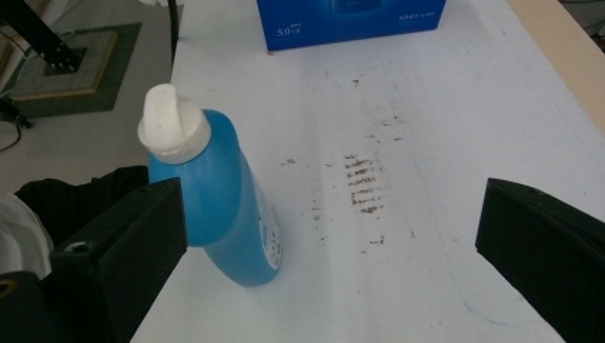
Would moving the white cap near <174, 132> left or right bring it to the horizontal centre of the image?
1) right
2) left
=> 1
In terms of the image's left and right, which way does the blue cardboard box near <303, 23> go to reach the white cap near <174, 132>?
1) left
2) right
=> 1
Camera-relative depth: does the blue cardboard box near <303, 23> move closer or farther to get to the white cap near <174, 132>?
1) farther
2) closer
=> 2
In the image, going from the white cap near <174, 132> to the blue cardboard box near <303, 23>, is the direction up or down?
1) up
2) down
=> 1
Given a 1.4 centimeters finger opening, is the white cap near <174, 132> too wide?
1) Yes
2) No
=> 1
